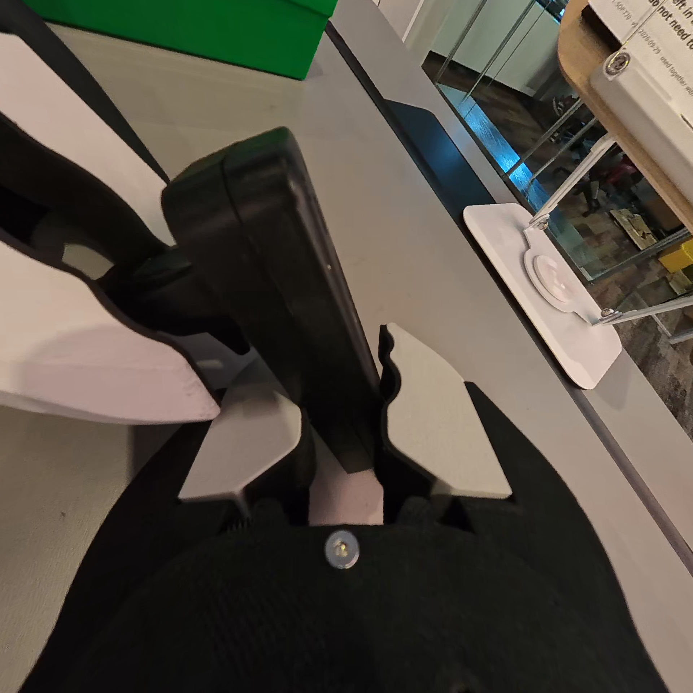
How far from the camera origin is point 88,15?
0.181 m

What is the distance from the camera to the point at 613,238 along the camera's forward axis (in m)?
3.333

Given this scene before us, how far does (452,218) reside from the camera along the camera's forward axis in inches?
12.00

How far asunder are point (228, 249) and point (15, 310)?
37mm

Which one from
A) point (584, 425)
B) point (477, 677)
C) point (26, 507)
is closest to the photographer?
point (477, 677)

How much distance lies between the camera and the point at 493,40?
10.506 ft

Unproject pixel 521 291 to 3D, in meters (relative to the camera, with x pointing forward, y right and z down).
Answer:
(0.298, 0.179, -0.056)

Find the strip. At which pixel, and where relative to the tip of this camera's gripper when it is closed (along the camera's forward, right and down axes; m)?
[277,270], offset (-0.090, -0.012, -0.008)

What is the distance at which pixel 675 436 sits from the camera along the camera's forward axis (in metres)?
0.330

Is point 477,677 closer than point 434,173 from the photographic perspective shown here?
Yes

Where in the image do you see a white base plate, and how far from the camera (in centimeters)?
(540, 300), 31.0 centimeters

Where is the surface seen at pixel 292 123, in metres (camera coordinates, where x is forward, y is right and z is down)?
(0.247, -0.046, -0.189)

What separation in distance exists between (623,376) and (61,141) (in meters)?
0.474

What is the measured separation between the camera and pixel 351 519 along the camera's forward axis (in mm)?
140

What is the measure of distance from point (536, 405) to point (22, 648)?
0.297 metres

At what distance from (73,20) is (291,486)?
0.303 m

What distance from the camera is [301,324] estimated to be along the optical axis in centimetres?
6.6

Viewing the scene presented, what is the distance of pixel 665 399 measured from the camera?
2158 millimetres

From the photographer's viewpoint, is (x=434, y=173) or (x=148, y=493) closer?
(x=148, y=493)
